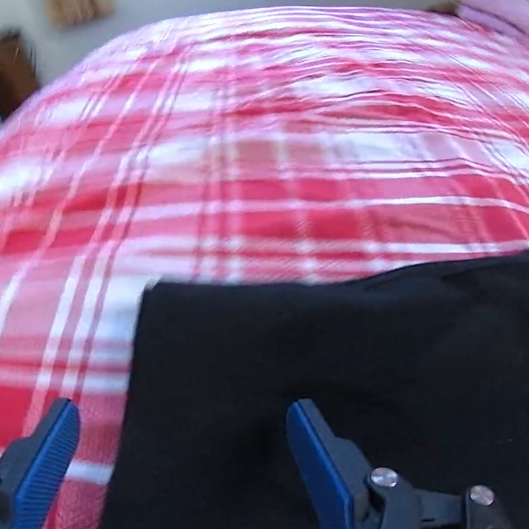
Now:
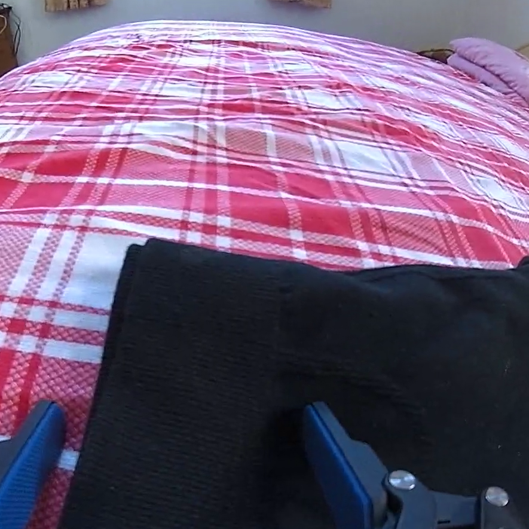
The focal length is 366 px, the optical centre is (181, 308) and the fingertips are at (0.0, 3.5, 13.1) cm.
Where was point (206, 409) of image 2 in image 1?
[211, 429]
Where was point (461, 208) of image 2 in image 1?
[476, 187]
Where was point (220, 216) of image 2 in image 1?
[233, 236]
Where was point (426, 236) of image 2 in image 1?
[439, 225]
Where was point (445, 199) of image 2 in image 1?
[458, 180]
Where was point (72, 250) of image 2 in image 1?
[100, 292]
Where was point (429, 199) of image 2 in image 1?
[442, 183]
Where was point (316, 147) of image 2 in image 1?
[326, 144]
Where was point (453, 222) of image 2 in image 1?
[467, 204]
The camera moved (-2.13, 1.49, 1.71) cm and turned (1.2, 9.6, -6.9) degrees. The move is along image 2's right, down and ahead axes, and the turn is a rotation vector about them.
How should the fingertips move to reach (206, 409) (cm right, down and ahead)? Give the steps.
In image 1: (211, 429)
Lens distortion: small
Without the rotation = (211, 429) rotated by (-1.2, -9.6, 6.9) degrees = (134, 437)
Shift in x = 134 - 206 = -72 px
Pixels from centre = 134 - 181 = -47 px
Depth = (focal length · move right - pixels from centre · move ahead) / shift = (366 · (-2.13) - (-47) · 1.71) / (-72) = (-779.58 - (-80.37)) / (-72) = -699.21 / (-72) = 9.7 cm
Right of the camera = (x - centre x) · depth / focal length = (206 - 181) · 9.7 / 366 = 0.7 cm
Down from the camera = (y - centre y) · depth / focal length = (409 - 308) · 9.7 / 366 = 2.7 cm
From the fingertips = (right, down, depth) - fingertips = (0.7, 2.7, 9.7) - (0.0, 3.5, 13.1) = (0.7, -0.8, -3.4) cm
Between the fingers? maybe
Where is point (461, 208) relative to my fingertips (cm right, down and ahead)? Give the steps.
In image 1: (476, 187)
Lens distortion: too large to triangulate
Estimated depth ≈ 20.7 cm
Right of the camera ≈ 21.1 cm
Down from the camera ≈ -7.5 cm
From the fingertips = (right, down, depth) - fingertips = (21.1, -7.5, 20.7) - (0.0, 3.5, 13.1) = (21.1, -11.0, 7.6) cm
Between the fingers? no
